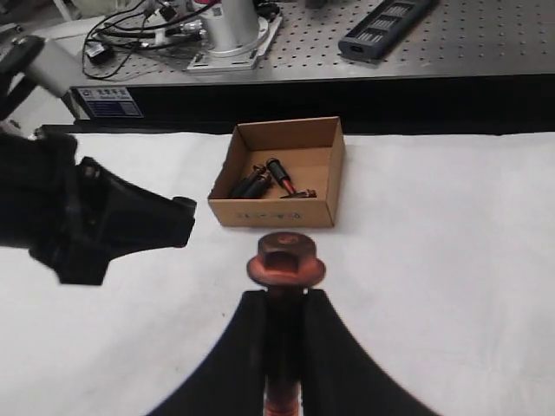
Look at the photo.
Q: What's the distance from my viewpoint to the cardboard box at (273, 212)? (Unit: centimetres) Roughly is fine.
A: 50 cm
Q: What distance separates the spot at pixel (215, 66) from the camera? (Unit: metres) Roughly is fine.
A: 0.67 m
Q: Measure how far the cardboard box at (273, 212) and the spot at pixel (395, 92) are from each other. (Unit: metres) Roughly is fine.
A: 0.24 m
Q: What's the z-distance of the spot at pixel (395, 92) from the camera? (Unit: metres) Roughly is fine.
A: 0.57 m
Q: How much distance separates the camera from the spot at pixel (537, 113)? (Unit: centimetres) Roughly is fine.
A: 54 cm
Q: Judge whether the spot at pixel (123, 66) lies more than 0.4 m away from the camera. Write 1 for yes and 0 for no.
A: 1
